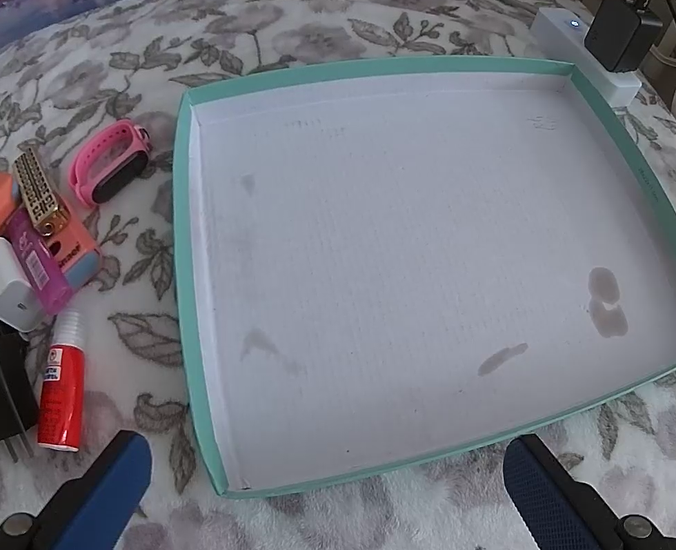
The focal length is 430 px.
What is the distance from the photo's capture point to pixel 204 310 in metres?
0.204

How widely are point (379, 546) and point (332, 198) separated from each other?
182 mm

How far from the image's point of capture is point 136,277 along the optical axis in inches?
8.57

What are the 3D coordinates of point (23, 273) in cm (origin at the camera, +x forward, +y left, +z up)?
(18.4, 17.1, 0.4)

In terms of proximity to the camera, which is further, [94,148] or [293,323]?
[94,148]

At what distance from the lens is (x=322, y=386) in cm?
19.2

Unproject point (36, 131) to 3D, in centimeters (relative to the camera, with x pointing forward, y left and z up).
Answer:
(27.5, 24.9, 12.7)

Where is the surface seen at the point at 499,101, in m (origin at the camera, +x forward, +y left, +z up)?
(0.279, -0.119, 0.130)

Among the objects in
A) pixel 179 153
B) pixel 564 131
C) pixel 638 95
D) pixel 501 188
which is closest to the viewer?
pixel 179 153

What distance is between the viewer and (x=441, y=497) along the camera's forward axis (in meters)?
0.171

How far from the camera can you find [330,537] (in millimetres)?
163

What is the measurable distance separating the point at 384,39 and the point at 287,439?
30.7 centimetres

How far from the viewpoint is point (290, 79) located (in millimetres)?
251

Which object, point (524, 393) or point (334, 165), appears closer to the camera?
point (524, 393)

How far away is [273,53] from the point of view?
30.2 cm

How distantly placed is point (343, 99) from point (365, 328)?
0.526 ft

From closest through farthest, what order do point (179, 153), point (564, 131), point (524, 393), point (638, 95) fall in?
point (524, 393), point (179, 153), point (564, 131), point (638, 95)

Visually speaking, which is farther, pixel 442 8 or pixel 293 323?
pixel 442 8

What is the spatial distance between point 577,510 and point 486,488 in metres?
0.122

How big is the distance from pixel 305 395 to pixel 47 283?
14.4 centimetres

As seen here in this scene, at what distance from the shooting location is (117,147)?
26.2 centimetres

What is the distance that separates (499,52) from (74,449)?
412 millimetres

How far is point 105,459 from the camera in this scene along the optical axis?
3.18 inches
